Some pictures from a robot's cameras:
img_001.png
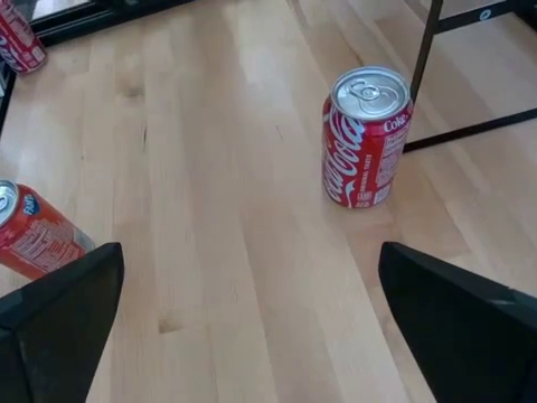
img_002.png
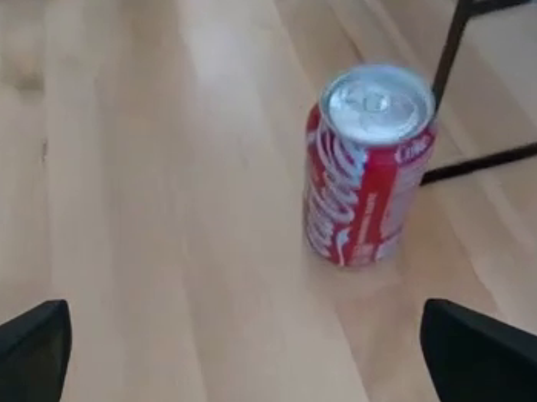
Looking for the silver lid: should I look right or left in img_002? right
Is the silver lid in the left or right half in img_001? right
